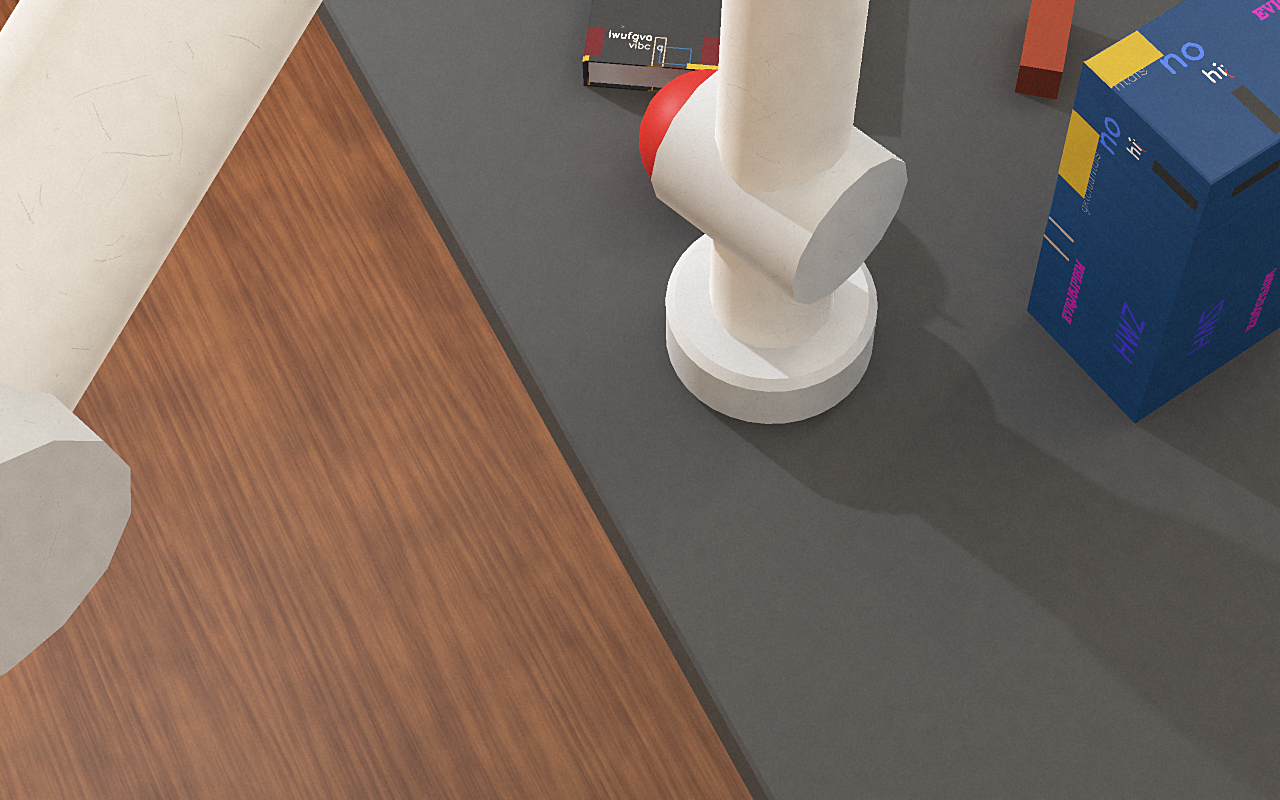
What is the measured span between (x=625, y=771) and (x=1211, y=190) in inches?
39.11

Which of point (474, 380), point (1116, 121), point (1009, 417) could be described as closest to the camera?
point (1116, 121)

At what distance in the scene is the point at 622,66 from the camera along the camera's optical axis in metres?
1.152

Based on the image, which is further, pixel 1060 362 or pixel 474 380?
pixel 474 380

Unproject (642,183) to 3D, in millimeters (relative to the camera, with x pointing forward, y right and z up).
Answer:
(1134, 1, 102)

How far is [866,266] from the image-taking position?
3.512ft

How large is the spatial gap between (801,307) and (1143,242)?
0.145 metres

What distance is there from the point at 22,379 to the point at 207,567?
4.686 feet

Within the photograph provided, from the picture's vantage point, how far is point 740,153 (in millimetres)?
938

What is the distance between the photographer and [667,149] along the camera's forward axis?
0.971 meters

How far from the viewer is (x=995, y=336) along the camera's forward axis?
42.81 inches

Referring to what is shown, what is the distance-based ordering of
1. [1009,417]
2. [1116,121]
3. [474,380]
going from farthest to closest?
[474,380], [1009,417], [1116,121]

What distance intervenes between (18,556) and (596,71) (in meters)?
0.688

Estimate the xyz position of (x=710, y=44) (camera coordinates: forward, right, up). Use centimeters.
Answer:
(115.2, 3.4, 17.0)

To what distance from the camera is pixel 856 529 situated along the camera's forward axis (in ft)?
3.402

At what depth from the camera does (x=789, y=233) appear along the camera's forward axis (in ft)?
3.105

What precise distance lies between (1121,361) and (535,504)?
94.3 cm

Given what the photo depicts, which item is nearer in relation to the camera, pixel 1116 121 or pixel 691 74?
pixel 1116 121

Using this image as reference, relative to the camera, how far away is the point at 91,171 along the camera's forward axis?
0.499 meters

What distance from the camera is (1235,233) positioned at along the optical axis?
37.99 inches

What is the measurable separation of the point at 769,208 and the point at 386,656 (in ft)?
3.239

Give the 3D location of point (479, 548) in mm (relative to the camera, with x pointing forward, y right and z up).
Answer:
(1913, -127, -118)
